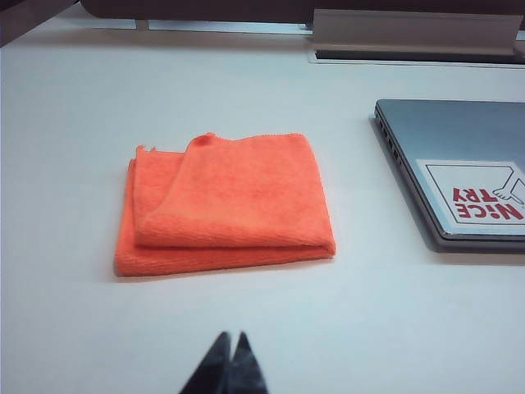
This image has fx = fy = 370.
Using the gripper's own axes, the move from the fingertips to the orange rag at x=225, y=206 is 3 cm to the left, 7 cm down and 19 cm forward.
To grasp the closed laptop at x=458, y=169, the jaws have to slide right.
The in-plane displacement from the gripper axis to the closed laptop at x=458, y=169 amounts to 18 cm to the right and 6 cm down.
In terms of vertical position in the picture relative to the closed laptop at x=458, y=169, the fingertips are further down.
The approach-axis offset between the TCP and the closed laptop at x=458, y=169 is 24 cm.
